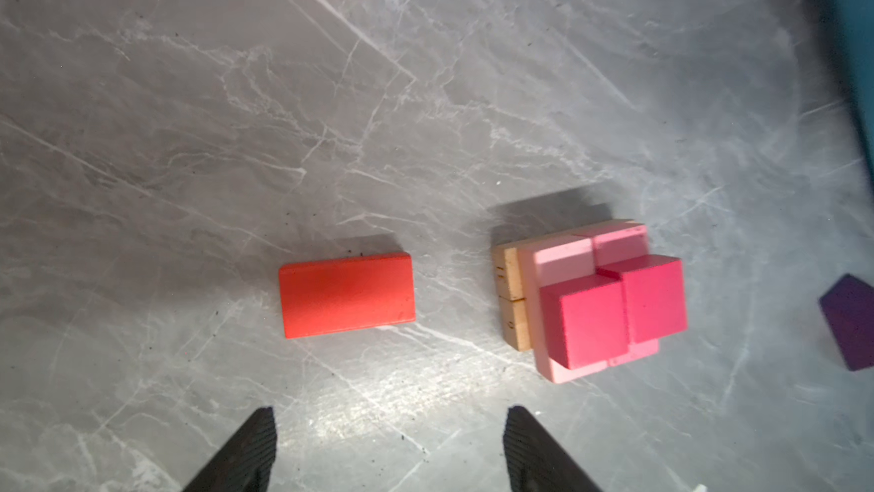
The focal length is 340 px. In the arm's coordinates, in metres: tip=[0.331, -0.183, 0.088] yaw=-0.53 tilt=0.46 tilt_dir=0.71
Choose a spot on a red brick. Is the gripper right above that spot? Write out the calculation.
Red brick: at (346, 294)
Going straight down, the gripper lands at: (363, 337)
Error right in the image ≈ -0.009 m
Error up in the image ≈ 0.024 m
Image right, in the arm's axes = (cos(yaw), sin(yaw)) = (cos(-0.53), sin(-0.53)) = (0.863, -0.506)
Image up, in the arm's axes = (-sin(yaw), cos(yaw)) = (0.506, 0.863)
Move = error right × image right + error up × image up = -0.009 × (0.863, -0.506) + 0.024 × (0.506, 0.863) = (0.004, 0.025) m
New position = tip + move = (0.331, -0.183) + (0.004, 0.025) = (0.335, -0.158) m
Distance to move = √(0.004² + 0.025²) = 0.025 m
Lined up (within 0.02 m)? 0.025 ≥ 0.02, so no
